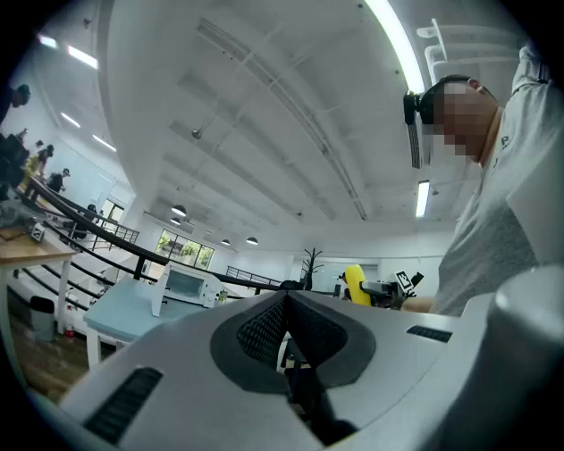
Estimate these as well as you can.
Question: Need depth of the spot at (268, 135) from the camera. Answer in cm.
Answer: 244.3 cm

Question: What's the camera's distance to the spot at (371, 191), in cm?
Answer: 298.3 cm

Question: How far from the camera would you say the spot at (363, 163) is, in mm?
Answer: 2391 mm

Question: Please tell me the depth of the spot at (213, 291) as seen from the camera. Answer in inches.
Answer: 37.4 in

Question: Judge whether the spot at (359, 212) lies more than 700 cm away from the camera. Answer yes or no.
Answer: no

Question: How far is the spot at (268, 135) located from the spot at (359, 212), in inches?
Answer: 127.2 in

